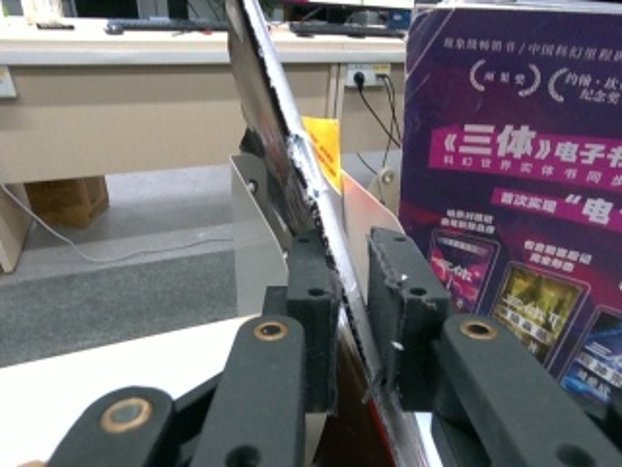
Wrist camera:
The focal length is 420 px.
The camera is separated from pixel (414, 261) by 9.3 centimeters.
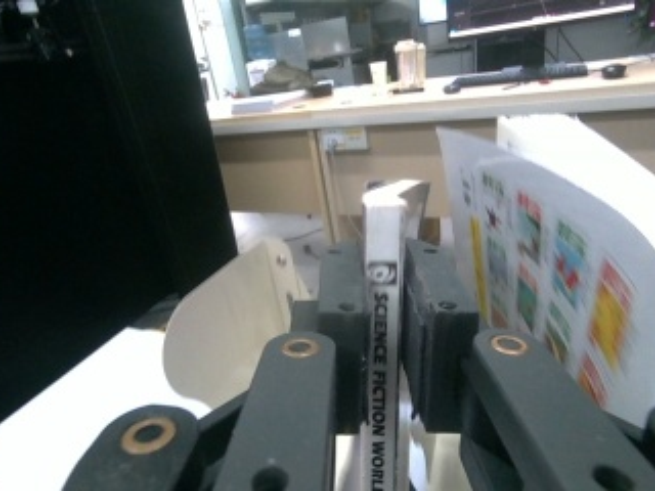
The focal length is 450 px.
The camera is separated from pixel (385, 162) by 154.2 centimeters.
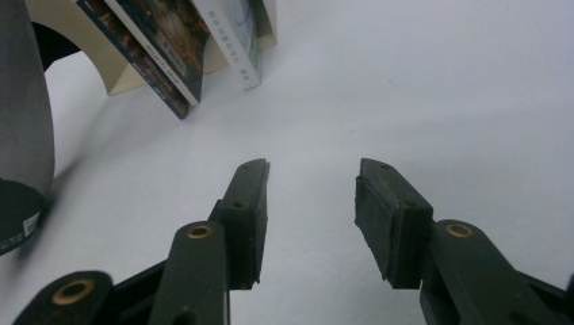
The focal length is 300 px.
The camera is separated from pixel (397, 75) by 20.0 centimeters.
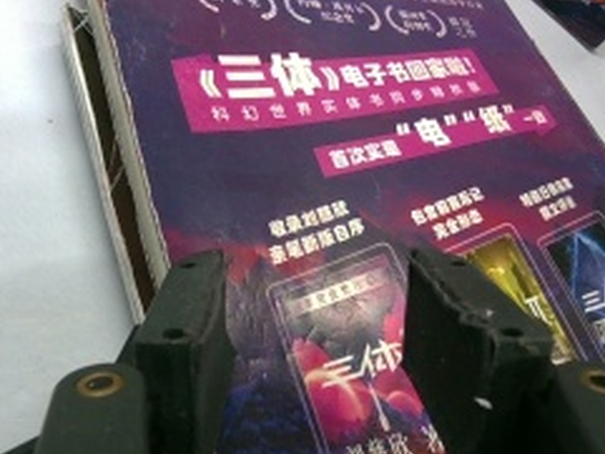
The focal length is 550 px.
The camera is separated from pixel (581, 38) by 29.8 centimeters.
